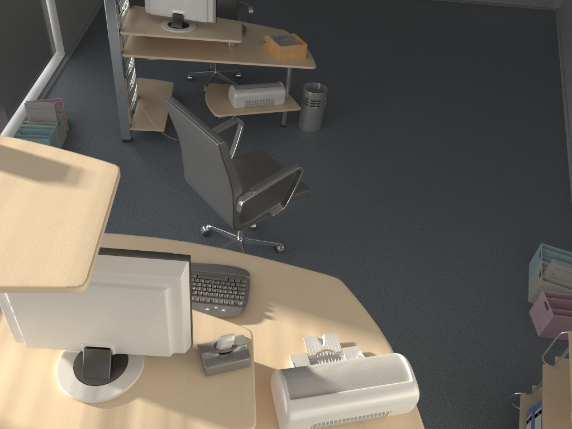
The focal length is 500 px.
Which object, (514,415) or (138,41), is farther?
(138,41)

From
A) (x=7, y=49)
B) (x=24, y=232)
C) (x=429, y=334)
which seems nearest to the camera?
(x=24, y=232)

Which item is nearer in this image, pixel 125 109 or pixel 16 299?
pixel 16 299

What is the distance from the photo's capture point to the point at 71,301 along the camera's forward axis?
4.24 feet

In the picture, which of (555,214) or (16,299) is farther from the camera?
(555,214)

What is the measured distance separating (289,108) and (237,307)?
2.54 m

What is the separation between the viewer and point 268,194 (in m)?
2.75

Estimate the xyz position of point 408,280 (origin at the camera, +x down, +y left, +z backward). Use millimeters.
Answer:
(412, -766, -3110)

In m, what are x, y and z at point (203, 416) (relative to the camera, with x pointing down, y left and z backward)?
(0.56, 0.23, -1.38)

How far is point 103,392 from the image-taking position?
1393mm

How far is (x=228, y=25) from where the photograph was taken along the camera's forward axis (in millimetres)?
3677

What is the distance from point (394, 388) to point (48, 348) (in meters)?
1.03

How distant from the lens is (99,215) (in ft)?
3.64

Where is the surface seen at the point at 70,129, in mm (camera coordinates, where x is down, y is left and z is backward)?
(-689, 1743, -4010)

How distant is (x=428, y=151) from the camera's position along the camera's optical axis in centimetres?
432

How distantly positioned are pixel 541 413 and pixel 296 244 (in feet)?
5.40

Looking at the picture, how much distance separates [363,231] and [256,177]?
0.96 metres

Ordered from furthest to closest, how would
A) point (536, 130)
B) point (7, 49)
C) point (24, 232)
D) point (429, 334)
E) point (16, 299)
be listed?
1. point (536, 130)
2. point (7, 49)
3. point (429, 334)
4. point (16, 299)
5. point (24, 232)

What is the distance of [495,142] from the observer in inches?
180

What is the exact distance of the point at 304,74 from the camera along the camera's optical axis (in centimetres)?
528

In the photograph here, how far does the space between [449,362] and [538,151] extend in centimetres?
272

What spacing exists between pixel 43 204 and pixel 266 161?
76.2 inches

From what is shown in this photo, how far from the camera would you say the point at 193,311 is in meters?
1.66
